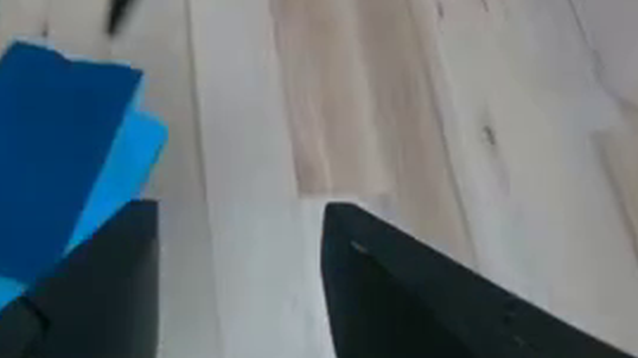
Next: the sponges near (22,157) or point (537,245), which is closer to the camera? sponges near (22,157)
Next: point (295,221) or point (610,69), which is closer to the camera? point (295,221)
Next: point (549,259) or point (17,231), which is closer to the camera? point (17,231)
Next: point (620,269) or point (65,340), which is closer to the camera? point (65,340)
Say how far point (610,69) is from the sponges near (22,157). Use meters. 0.322
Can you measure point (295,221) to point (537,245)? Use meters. 0.118
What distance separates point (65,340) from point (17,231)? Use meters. 0.245
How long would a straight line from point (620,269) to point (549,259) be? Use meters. 0.034
